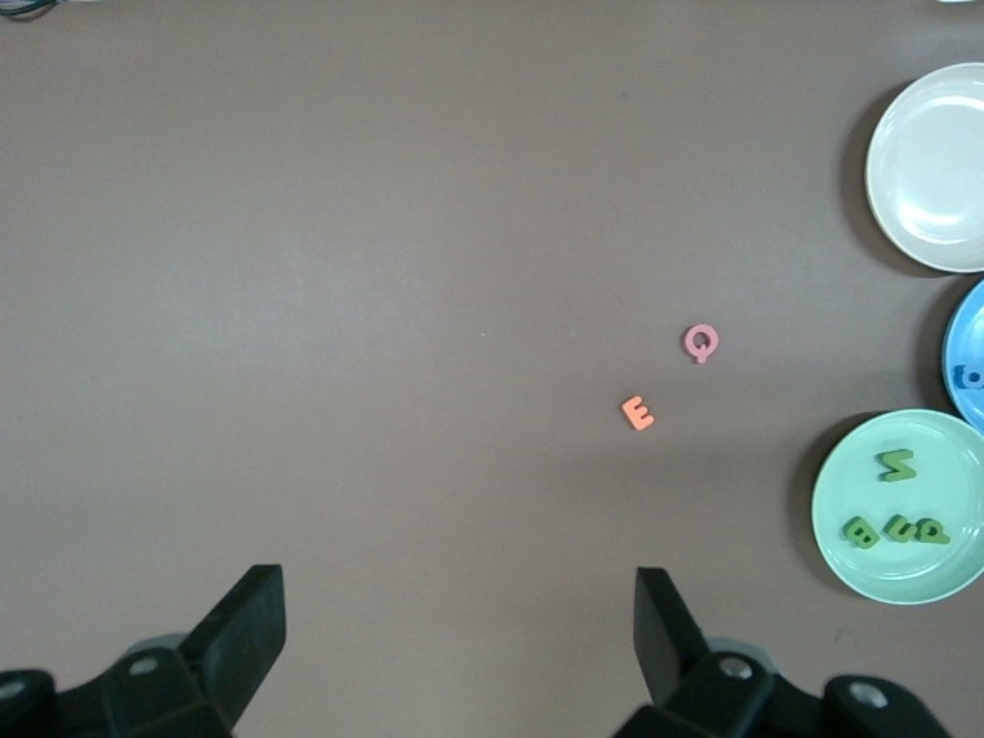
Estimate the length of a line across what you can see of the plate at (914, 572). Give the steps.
Physical size ~ 19.8 cm
Opposite edges: (897, 411), (897, 603)
Apparent size = 603 - 411 = 192 px
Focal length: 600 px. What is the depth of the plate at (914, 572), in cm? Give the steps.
Depth = focal length * physical size / apparent size = 600 * 19.8 / 192 = 61.9 cm
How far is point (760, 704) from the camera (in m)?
0.095
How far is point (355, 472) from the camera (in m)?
0.611
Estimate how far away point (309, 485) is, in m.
0.611
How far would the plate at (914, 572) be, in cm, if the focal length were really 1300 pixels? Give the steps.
Depth = focal length * physical size / apparent size = 1300 * 19.8 / 192 = 134.1 cm
